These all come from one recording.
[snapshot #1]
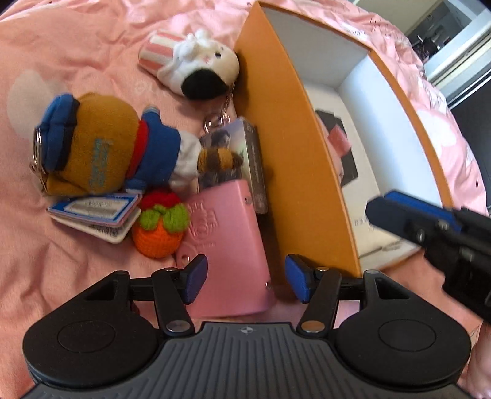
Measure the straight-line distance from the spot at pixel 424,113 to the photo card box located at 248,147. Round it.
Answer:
0.38m
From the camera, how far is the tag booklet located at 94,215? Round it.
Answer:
0.11m
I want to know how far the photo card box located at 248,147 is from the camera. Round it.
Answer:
0.19m
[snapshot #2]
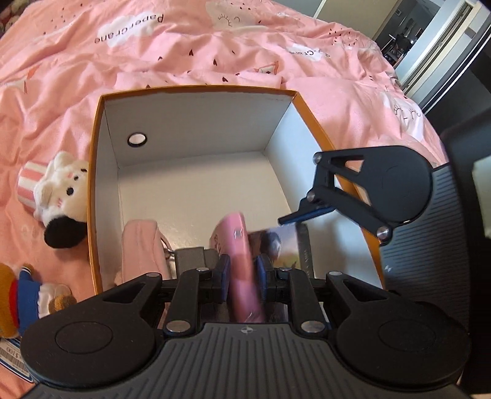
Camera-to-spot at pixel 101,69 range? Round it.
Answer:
0.28m
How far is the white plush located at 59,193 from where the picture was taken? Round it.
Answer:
0.15m
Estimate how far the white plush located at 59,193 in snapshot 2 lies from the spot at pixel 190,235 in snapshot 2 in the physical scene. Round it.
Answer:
0.14m
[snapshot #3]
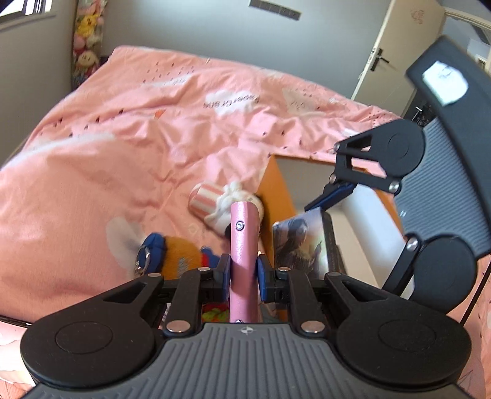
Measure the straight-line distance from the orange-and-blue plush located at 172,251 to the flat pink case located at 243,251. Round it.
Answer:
0.11m
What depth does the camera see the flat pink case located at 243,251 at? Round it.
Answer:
0.14m
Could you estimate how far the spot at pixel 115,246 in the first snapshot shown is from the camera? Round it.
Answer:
0.14m
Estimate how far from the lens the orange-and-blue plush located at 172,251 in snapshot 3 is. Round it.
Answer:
0.22m
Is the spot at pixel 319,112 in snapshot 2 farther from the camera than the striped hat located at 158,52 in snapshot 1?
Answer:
yes
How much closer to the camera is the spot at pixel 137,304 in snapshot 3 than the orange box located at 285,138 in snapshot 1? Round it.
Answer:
0.10m
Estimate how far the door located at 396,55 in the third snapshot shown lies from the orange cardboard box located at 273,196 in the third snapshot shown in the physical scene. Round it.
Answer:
2.26m
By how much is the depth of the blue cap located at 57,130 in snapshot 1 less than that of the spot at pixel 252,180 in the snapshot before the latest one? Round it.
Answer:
0.21m
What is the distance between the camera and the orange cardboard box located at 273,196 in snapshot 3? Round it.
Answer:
0.33m
